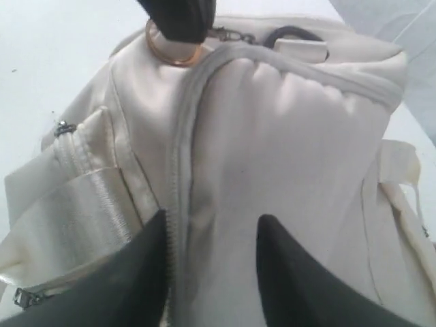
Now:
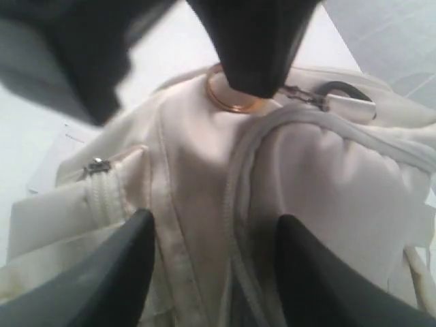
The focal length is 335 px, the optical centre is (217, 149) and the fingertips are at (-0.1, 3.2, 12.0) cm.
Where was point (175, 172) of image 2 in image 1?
[132, 125]
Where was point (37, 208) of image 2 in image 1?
[22, 173]
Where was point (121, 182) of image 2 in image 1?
[84, 138]
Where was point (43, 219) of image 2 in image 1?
[28, 181]
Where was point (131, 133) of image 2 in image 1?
[93, 97]
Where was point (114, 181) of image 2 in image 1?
[78, 139]
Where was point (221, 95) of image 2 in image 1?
[165, 50]
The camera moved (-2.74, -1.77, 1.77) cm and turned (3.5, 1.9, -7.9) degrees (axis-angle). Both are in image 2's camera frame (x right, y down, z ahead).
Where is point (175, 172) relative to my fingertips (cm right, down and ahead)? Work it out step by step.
Same point in image 1: (132, 125)
Lens distortion: small
With the camera's turn undone = (132, 125) rotated by (-3.5, -1.9, 7.9) degrees = (123, 133)
Disparity in x = 123 - 175 = -52 px
Pixels from centre = 123 - 217 = -94 px
Depth = (focal length * move right - pixels from centre * move ahead) / disparity = (335 * (-2.74) - (-94) * 1.77) / (-52) = (-917.9 - (-166.38)) / (-52) = -751.52 / (-52) = 14.5 cm
Right of the camera = (x - centre x) * depth / focal length = (175 - 217) * 14.5 / 335 = -1.8 cm
Down from the camera = (y - centre y) * depth / focal length = (172 - 149) * 14.5 / 335 = 1.0 cm
From the fingertips = (right, down, depth) - fingertips = (-1.8, 1.0, 14.5) - (-0.1, 3.2, 12.0) = (-1.7, -2.2, 2.5) cm
If I closed now, would that point be between the fingertips? no
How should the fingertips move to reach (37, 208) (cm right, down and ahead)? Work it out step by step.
Same point in image 1: (22, 173)
Lens distortion: small
With the camera's turn undone = (22, 173) rotated by (-3.5, -1.9, 7.9) degrees = (3, 166)
Disparity in y = 166 - 208 = -42 px
Pixels from centre = 166 - 149 = 17 px
Depth = (focal length * move down - pixels from centre * move ahead) / disparity = (335 * (-1.77) - 17 * 1.77) / (-42) = (-592.95 - 30.09) / (-42) = -623.04 / (-42) = 14.8 cm
Right of the camera ≈ -7.8 cm
Down from the camera ≈ 2.6 cm
From the fingertips = (right, down, depth) - fingertips = (-7.8, 2.6, 14.8) - (-0.1, 3.2, 12.0) = (-7.7, -0.6, 2.8) cm
If I closed now, would that point be between the fingertips? no
